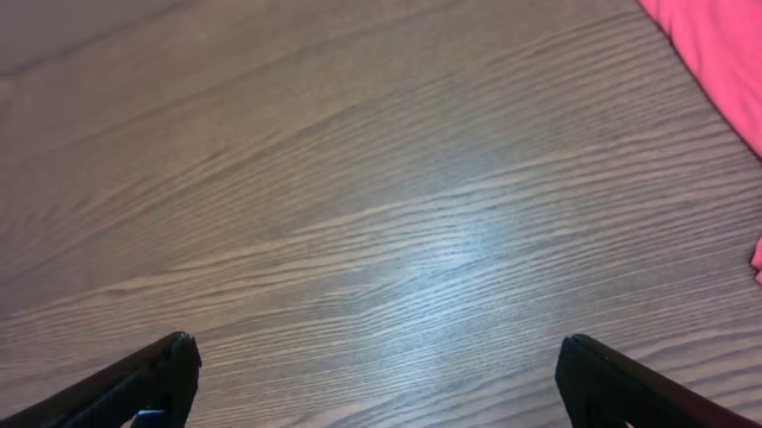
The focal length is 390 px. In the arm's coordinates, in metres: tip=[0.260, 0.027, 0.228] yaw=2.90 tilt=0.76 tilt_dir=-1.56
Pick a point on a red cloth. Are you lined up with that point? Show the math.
Red cloth: at (712, 27)
Where the gripper would land, going straight down: (443, 338)
Error right in the picture ≈ 0.242 m
Error up in the picture ≈ 0.258 m
Picture right, in the arm's axes = (cos(yaw), sin(yaw)) = (cos(2.90), sin(2.90)) = (-0.971, 0.239)
Picture up, in the arm's axes = (-sin(yaw), cos(yaw)) = (-0.239, -0.971)
Move = error right · picture right + error up · picture up = 0.242 · (-0.971, 0.239) + 0.258 · (-0.239, -0.971) = (-0.297, -0.193) m
Target = tip + move = (0.260, 0.027) + (-0.297, -0.193) = (-0.037, -0.166) m
Length of the move = √((-0.297)² + (-0.193)²) = 0.354 m
Lined up (within 0.02 m)? 0.354 ≥ 0.02, so no
